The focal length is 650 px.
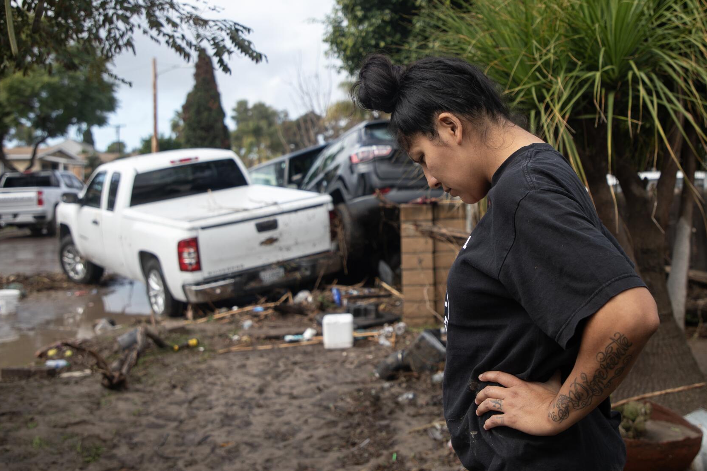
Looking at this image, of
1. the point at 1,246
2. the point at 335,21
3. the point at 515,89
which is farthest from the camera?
the point at 1,246

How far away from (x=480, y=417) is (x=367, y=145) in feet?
24.1

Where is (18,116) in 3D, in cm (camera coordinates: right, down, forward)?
(-1737, -620, 3371)

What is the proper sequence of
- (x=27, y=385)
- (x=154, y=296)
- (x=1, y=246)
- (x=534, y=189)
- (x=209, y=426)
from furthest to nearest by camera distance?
(x=1, y=246), (x=154, y=296), (x=27, y=385), (x=209, y=426), (x=534, y=189)

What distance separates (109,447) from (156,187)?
16.5ft

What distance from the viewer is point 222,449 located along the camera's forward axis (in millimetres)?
4107

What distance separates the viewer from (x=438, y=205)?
21.8ft

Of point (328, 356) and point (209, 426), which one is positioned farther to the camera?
point (328, 356)

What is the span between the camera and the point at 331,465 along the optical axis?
385cm

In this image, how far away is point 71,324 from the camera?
27.3 ft

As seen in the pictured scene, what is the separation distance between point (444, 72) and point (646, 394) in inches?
122

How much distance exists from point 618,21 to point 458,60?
217cm

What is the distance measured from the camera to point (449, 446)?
12.5 ft

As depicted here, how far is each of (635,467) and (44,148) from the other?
52856 mm

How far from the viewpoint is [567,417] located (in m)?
1.32

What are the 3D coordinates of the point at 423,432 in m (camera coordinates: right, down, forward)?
(0.44, 1.25, 4.17)

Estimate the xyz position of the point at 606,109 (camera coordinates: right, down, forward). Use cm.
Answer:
(137, -68, 351)

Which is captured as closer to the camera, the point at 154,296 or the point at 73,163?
the point at 154,296

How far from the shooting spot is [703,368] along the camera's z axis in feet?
17.6

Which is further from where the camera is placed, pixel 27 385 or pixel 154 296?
pixel 154 296

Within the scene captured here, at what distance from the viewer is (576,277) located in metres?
1.19

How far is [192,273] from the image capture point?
7211 millimetres

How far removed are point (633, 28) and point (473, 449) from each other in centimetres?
259
